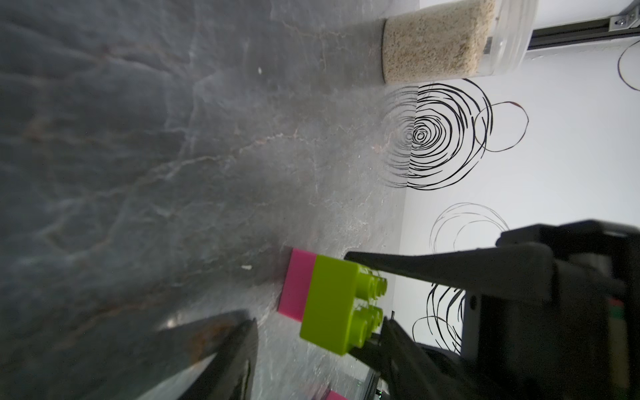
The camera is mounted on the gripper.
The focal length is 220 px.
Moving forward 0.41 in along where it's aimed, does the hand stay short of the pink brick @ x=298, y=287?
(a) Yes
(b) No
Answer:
(a)
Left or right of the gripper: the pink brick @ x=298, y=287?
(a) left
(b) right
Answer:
(a)
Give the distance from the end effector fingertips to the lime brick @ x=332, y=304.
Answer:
1.7 cm.
